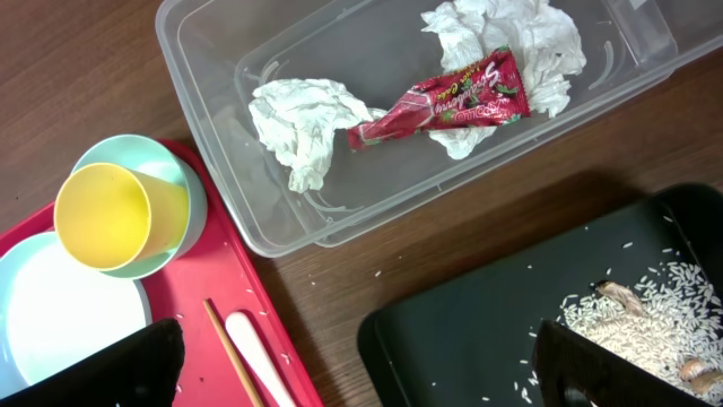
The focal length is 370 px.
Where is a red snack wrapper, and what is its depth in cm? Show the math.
Location: (468, 97)
Edge pixels: (349, 140), (521, 79)
Apparent span = √((521 − 349)² + (140 − 79)²) = 182 px
Real span ≈ 13.5 cm
Depth = focal length × real span ÷ apparent span = 370 × 13.5 ÷ 182 = 27.4 cm
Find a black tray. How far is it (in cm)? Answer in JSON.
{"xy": [445, 343], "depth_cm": 29.9}
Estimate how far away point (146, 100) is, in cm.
35.1
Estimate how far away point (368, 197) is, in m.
0.31
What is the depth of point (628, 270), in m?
0.28
